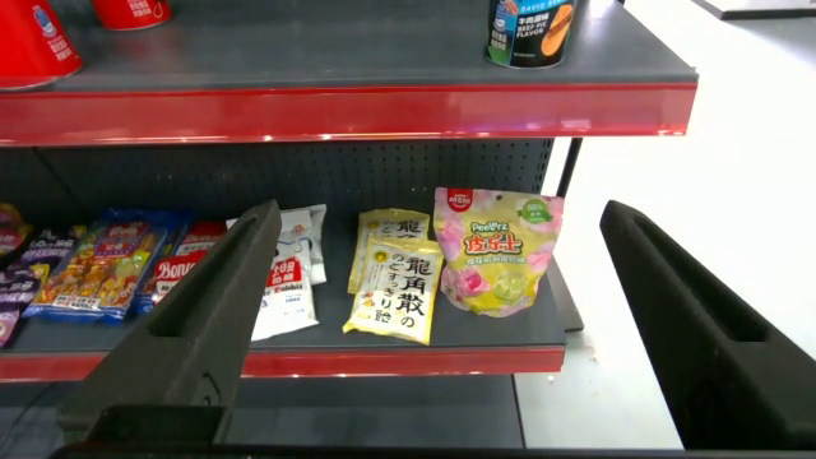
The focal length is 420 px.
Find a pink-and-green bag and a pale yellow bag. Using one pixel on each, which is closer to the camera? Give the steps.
Pink-and-green bag: at (496, 249), depth ≈ 62.7 cm
Pale yellow bag: at (397, 287), depth ≈ 69.8 cm
Comparison: 62.7 < 69.8
Answer: pink-and-green bag
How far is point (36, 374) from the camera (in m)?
0.652
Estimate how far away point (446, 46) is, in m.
0.398
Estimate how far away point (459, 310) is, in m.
0.692
